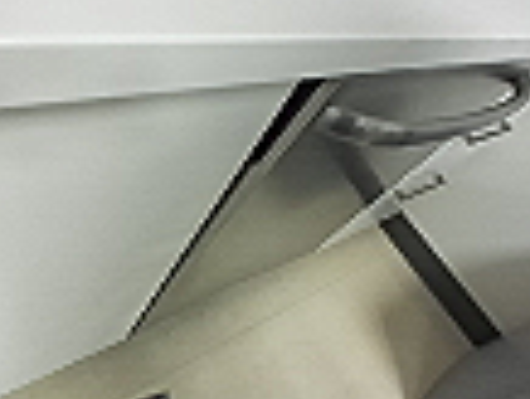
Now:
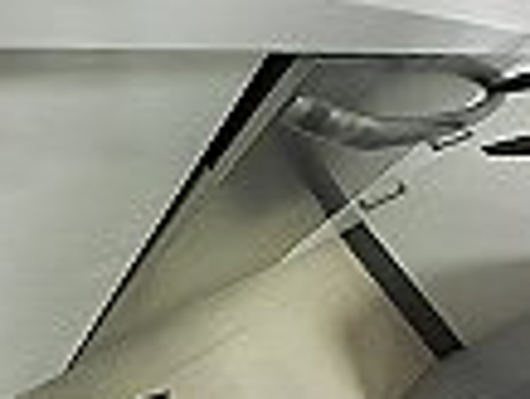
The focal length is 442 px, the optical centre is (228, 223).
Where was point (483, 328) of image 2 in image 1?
[522, 316]
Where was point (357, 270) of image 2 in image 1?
[395, 257]
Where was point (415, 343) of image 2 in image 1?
[451, 328]
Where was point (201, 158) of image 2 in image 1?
[249, 156]
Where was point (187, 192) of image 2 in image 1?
[236, 183]
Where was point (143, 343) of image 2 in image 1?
[191, 319]
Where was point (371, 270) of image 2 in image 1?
[410, 258]
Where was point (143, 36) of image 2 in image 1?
[214, 79]
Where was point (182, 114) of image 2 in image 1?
[235, 124]
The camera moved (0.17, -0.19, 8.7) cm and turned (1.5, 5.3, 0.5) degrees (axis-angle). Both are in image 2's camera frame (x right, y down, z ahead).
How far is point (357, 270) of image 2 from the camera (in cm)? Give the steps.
Match in image 1: (395, 257)
Lens distortion: small
Without the rotation = (395, 257) rotated by (-1.5, -5.3, -0.5) degrees = (350, 266)
Disparity in x = 350 - 357 = -7 px, too small to triangulate
Estimated depth ≈ 159.0 cm
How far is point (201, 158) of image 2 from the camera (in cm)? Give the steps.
Match in image 1: (249, 156)
Lens distortion: small
Without the rotation = (249, 156) rotated by (-1.5, -5.3, -0.5) degrees = (208, 168)
Disparity in y = 168 - 158 = 10 px
Pixels from centre = 168 - 223 = -55 px
Depth = (focal length × move down - pixels from centre × move ahead) / disparity = (442 × (-0.19) - (-55) × 8.7) / 10 = (-83.98 - (-478.5)) / 10 = 394.52 / 10 = 39.5 cm
